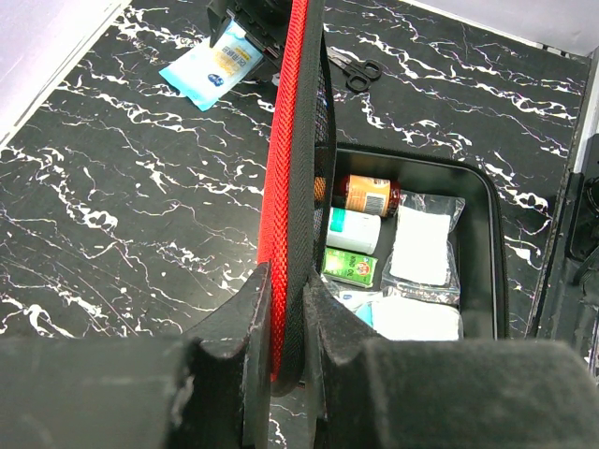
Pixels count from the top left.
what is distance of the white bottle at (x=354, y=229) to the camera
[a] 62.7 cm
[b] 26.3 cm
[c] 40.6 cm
c
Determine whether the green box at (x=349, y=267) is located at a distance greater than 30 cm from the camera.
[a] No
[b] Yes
b
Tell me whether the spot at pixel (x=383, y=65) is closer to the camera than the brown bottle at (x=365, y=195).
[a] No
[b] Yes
a
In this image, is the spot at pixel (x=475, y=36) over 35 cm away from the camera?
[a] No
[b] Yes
b
